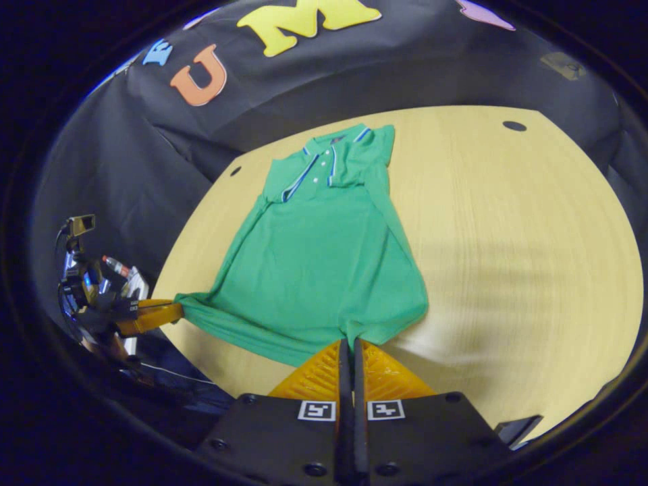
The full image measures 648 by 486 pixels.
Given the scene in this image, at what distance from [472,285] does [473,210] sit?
0.113m

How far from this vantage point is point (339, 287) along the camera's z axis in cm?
25.2

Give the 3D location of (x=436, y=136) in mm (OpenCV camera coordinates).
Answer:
(215, -245, 339)

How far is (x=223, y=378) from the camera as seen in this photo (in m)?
0.254

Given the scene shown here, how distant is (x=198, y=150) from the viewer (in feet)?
2.617

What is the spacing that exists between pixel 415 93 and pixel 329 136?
27.7 centimetres

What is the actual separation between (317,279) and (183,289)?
0.388 metres

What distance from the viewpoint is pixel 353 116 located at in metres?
0.542

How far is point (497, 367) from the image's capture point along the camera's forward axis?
0.388 feet

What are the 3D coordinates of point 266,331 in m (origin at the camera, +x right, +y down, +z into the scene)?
(-0.075, 0.123, 0.244)

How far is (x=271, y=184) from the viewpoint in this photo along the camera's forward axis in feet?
1.545

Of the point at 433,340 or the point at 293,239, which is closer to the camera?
the point at 433,340

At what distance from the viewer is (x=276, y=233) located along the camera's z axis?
0.361 m

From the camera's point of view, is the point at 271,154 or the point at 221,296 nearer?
the point at 221,296

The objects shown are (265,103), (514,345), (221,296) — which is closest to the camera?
(514,345)

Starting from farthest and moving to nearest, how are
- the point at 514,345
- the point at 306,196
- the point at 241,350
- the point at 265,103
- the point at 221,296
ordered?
the point at 265,103
the point at 306,196
the point at 221,296
the point at 241,350
the point at 514,345

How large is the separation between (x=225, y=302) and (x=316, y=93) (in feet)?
2.080

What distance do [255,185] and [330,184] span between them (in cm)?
26.8

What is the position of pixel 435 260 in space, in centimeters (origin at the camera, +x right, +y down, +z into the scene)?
(12.3, 2.2, 21.7)

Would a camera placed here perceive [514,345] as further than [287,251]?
No

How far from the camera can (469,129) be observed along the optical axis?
309mm

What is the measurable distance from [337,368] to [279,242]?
27.1 centimetres

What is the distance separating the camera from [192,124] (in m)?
0.646
